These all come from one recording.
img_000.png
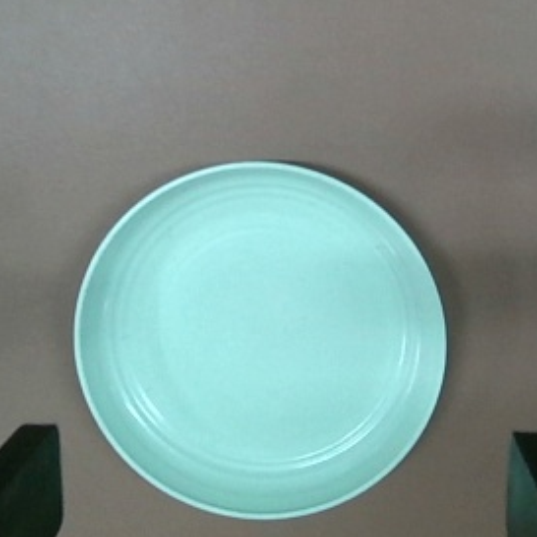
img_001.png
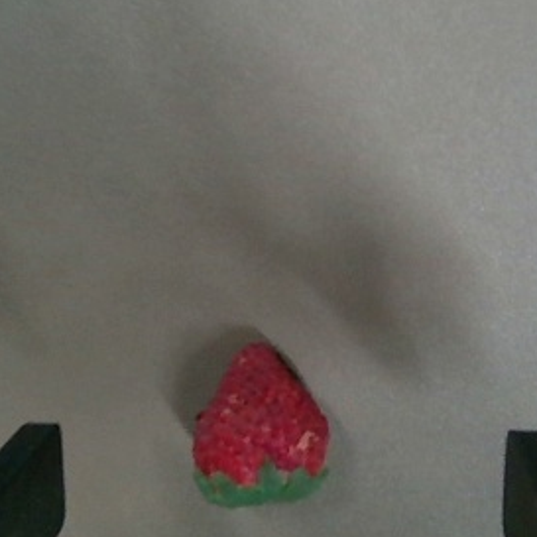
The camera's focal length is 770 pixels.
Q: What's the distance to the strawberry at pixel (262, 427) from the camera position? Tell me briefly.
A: Maybe 17.2 centimeters.
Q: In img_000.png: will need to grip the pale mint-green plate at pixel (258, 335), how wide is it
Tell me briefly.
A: Something like 19.9 centimeters.
